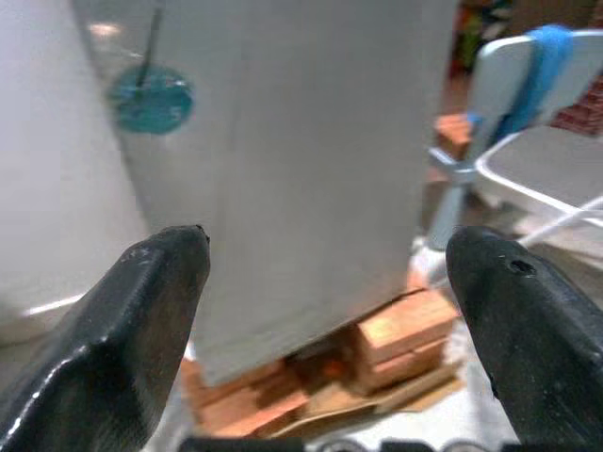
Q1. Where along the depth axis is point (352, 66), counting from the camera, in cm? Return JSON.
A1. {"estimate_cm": 47.0}

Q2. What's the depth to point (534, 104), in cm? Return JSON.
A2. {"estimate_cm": 96.5}

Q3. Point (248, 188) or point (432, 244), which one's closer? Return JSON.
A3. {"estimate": "point (248, 188)"}

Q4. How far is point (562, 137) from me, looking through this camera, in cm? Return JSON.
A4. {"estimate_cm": 98.6}

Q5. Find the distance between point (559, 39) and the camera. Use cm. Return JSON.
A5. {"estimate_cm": 88.8}

